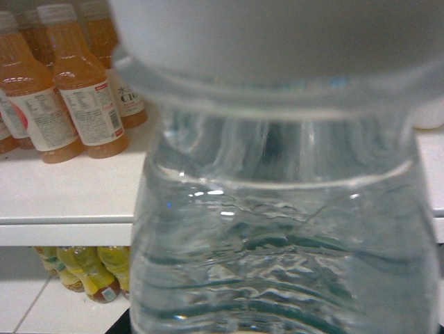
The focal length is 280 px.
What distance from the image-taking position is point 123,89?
45.2 cm

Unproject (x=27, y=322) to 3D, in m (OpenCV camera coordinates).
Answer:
(-0.395, 0.291, 0.544)

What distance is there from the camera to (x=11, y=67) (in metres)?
0.351

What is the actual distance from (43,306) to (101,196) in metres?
0.406

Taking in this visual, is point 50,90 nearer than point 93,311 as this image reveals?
Yes

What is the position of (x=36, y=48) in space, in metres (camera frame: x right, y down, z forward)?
(-0.258, -0.171, 0.368)

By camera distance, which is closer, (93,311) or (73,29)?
(73,29)

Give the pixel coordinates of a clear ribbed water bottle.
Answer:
(285, 229)

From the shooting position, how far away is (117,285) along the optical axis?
1.820ft

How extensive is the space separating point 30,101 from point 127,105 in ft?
0.460

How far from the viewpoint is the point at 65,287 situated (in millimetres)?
597

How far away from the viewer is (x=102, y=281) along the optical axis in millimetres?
525

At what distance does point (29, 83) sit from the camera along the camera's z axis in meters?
0.356

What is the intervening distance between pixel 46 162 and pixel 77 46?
0.584 ft

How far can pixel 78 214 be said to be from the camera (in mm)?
312

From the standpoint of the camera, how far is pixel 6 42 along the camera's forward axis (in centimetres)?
34.2

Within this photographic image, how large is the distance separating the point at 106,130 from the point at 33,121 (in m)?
0.095
